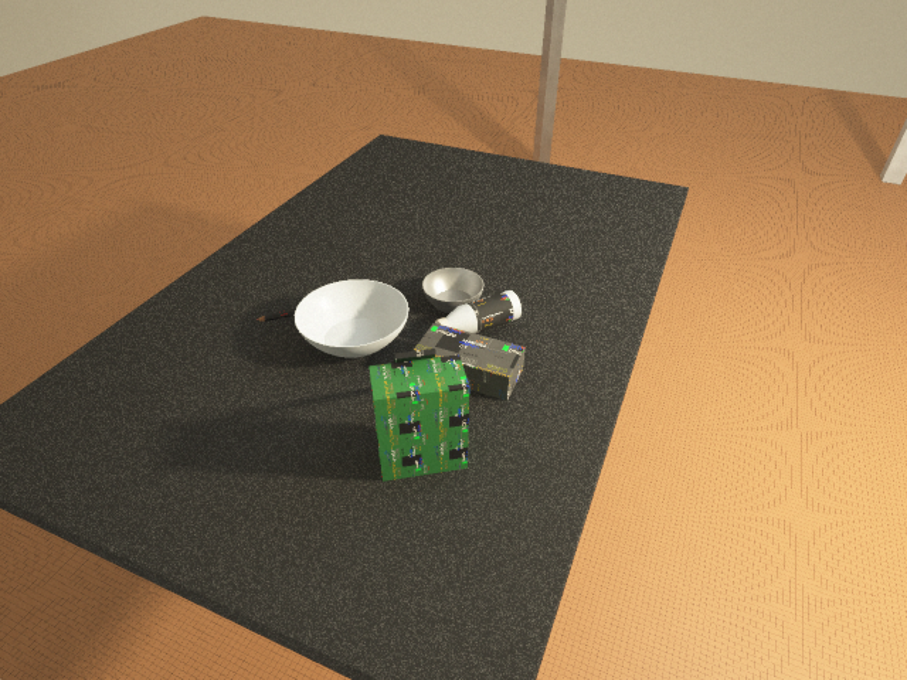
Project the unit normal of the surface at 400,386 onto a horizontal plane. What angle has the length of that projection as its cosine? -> approximately 90°
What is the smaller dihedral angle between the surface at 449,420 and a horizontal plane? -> approximately 90°
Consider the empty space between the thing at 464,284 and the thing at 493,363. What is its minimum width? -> approximately 7.2 cm
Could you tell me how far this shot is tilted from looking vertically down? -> approximately 51°
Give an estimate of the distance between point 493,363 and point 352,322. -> approximately 28.3 cm
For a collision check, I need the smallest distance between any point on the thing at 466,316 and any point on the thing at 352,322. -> approximately 4.8 cm
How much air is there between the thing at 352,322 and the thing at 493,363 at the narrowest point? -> approximately 3.7 cm
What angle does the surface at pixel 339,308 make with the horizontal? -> approximately 47°
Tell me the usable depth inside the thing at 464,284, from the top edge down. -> approximately 3.6 cm
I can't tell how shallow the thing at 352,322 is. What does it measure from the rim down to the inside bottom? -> approximately 5.4 cm
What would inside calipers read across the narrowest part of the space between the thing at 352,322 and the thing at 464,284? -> approximately 5.3 cm
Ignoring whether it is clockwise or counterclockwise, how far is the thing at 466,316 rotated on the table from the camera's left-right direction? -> approximately 28°
